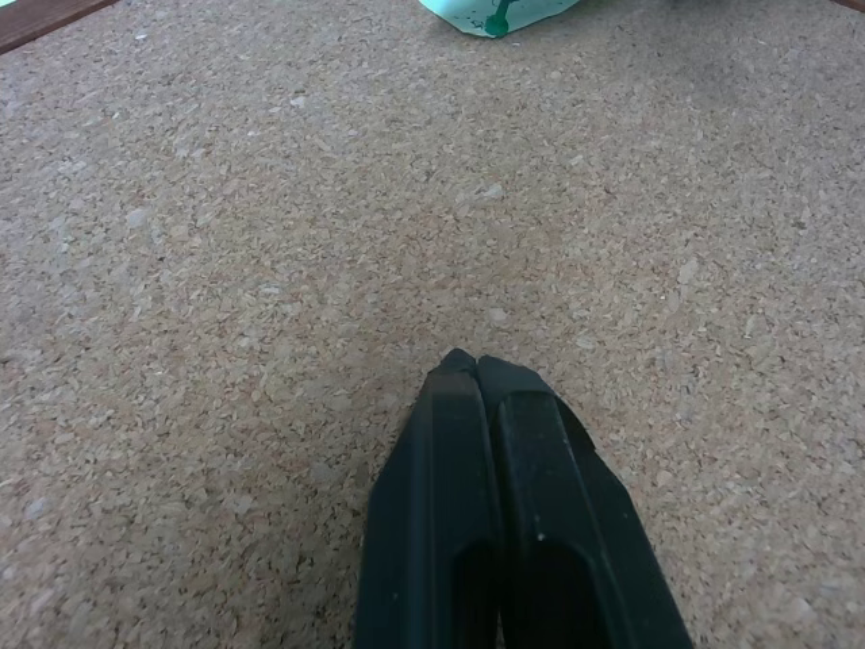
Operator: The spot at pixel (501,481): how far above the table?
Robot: 0.031 m
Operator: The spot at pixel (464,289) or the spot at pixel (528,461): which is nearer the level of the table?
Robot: the spot at pixel (464,289)
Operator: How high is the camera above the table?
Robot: 0.095 m
